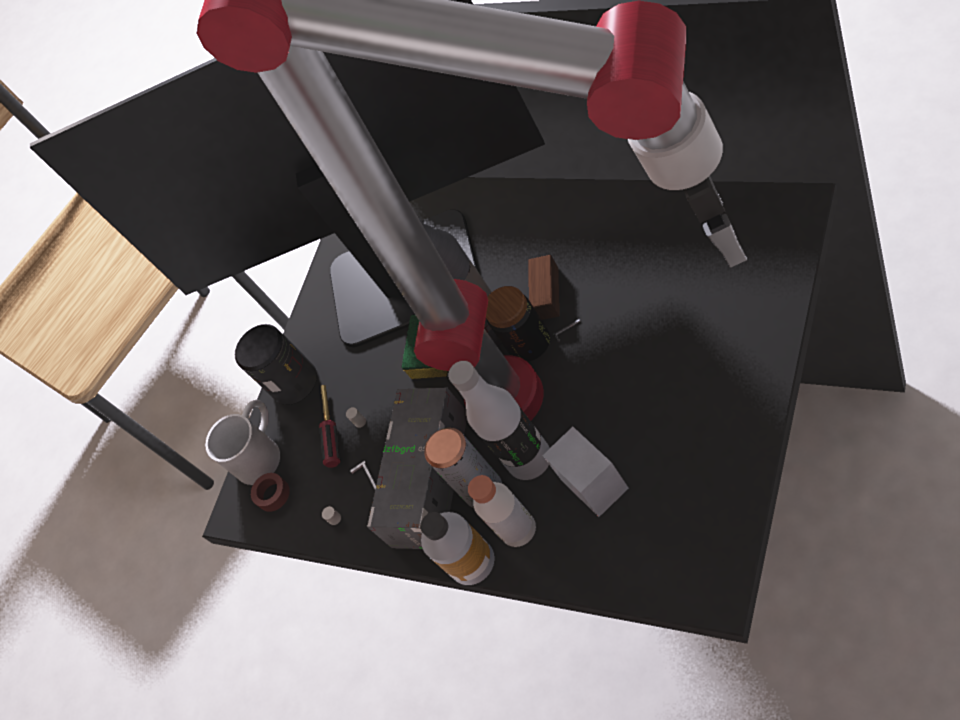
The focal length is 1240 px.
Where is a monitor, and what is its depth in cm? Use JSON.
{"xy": [259, 187], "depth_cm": 158.1}
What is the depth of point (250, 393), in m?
2.83
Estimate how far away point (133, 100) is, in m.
1.43
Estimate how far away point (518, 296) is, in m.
1.57
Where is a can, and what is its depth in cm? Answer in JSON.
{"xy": [457, 461], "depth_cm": 145.1}
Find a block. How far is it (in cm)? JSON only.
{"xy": [544, 286], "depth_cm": 164.9}
